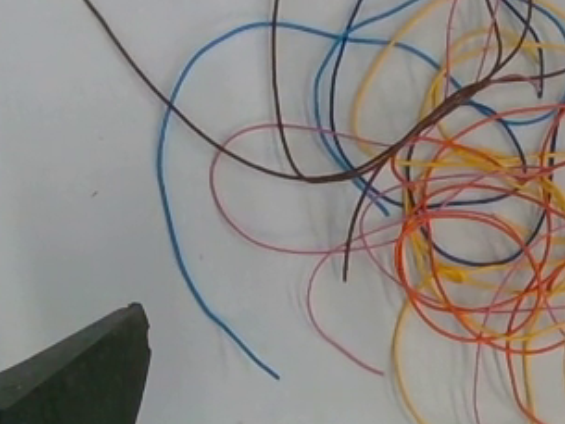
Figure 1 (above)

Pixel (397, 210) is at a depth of 34.5 cm.
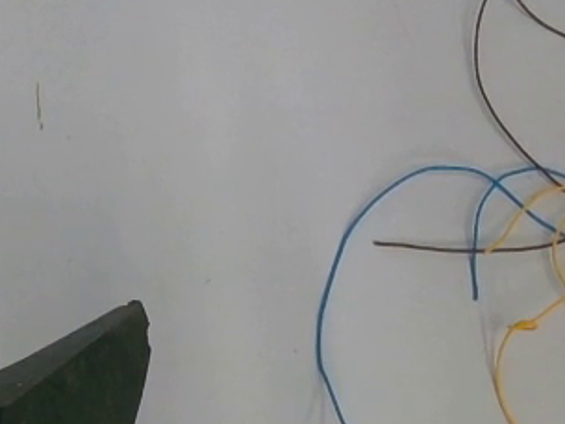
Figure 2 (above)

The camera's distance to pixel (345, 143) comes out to 39.7 cm.
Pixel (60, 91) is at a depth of 38.7 cm.
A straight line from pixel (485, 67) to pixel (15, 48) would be 25.9 cm long.
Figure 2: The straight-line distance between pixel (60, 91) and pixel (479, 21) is 24.0 cm.
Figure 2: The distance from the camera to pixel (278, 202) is 38.4 cm.
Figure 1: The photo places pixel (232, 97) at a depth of 34.9 cm.
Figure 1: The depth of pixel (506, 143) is 35.1 cm.
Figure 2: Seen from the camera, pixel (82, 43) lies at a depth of 39.6 cm.
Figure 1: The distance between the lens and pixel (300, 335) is 33.6 cm.
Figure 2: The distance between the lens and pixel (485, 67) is 42.2 cm.
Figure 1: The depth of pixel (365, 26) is 35.6 cm.
